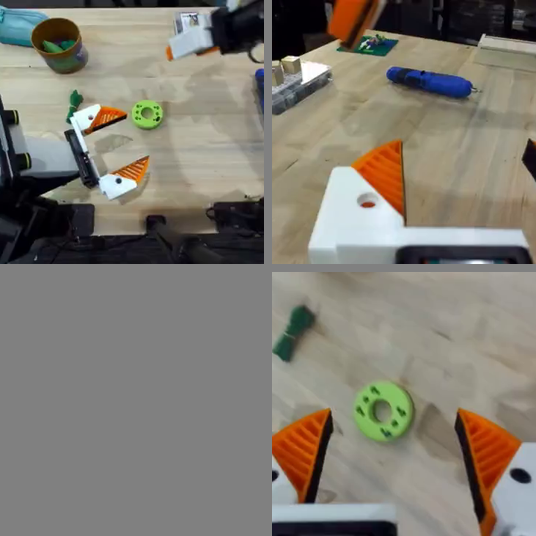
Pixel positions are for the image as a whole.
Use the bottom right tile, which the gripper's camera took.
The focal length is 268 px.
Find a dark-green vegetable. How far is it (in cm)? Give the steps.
Position in the image: (292, 332)
Edge pixels: (278, 355), (308, 308)
Apparent span = √((308 − 278)² + (355 − 308)²) = 56 px
Real span ≈ 9.4 cm
Depth = focal length × real span ÷ apparent span = 268 × 9.4 ÷ 56 = 45.0 cm
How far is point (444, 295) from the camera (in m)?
0.367
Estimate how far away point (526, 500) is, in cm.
10.1
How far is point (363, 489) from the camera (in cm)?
42.6
